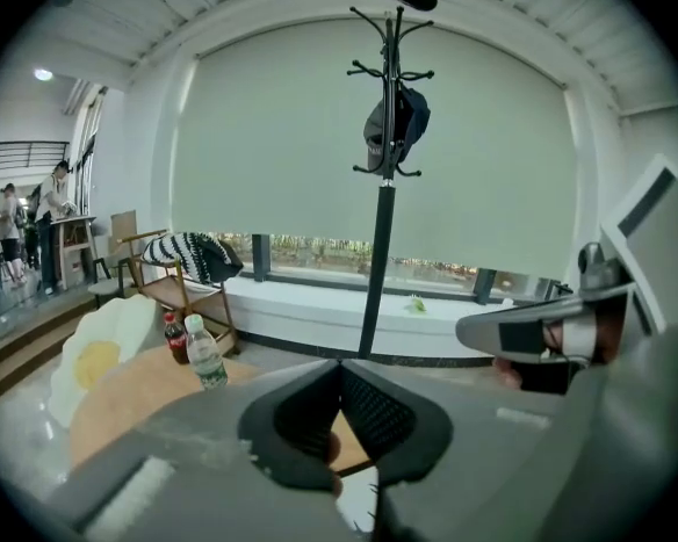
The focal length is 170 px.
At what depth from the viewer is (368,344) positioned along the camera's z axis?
0.634 m

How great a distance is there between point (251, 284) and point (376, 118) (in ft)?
3.899

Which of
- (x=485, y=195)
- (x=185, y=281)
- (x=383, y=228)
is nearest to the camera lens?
(x=383, y=228)

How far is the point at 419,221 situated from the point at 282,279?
997 millimetres

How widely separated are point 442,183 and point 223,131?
1.531m

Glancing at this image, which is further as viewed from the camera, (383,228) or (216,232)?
(216,232)

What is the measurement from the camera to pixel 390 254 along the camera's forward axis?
3.358 ft

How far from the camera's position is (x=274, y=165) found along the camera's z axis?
3.159ft

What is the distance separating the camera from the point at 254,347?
108.4 centimetres

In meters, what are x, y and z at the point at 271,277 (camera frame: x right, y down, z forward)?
(-0.509, 0.053, 1.258)

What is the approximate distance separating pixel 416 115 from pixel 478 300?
126.2 cm

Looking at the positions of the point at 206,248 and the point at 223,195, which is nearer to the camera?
the point at 206,248

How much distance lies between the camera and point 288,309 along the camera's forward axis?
3.221ft

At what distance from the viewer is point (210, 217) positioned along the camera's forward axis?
1106 millimetres

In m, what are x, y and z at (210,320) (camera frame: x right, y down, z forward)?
(-0.886, 0.348, 1.021)

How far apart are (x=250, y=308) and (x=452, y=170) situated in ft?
4.920

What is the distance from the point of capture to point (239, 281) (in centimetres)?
120.5

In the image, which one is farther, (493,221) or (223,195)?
(223,195)

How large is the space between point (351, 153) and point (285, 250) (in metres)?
0.805

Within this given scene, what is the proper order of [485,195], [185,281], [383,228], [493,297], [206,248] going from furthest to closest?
[493,297] → [185,281] → [485,195] → [206,248] → [383,228]

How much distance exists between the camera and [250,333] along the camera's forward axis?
3.604 feet

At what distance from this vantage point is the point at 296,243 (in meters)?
1.256

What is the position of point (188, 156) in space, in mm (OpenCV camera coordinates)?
(-1214, -941, 992)
